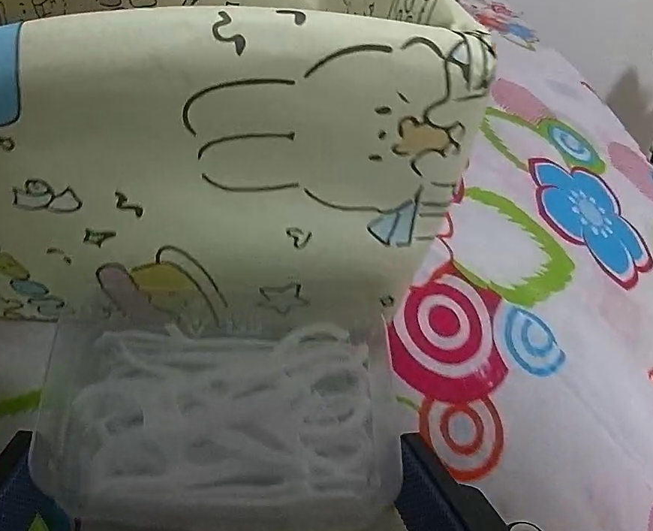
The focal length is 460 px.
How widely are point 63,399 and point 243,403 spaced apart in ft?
0.15

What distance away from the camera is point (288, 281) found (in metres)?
0.11

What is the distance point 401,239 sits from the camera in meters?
0.10

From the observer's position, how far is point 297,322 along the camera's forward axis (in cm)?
12.4

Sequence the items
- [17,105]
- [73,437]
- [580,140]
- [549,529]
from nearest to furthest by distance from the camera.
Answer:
[17,105], [73,437], [549,529], [580,140]

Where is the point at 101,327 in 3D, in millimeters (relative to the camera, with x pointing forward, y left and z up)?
(113, 60, -16)

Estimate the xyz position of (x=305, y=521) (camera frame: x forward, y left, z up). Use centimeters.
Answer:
(9.7, 0.3, -5.9)

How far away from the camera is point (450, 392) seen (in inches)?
5.42

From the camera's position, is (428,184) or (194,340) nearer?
(428,184)

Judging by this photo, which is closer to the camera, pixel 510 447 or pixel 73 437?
pixel 73 437

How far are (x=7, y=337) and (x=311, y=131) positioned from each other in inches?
4.50

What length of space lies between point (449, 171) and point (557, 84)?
12.11 inches

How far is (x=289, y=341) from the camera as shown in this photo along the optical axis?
0.397 ft

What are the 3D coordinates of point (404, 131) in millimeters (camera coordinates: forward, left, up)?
(81, -15, 24)

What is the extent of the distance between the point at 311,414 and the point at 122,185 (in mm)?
69

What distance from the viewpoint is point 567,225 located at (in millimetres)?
202

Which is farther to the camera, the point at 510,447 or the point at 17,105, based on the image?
the point at 510,447

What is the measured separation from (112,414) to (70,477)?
0.74 inches

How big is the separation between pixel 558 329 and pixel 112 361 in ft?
0.51

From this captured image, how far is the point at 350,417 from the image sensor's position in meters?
0.11

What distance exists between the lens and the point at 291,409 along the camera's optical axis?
10.9 cm

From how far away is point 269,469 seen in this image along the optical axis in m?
0.10

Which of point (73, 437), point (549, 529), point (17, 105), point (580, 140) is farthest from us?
point (580, 140)
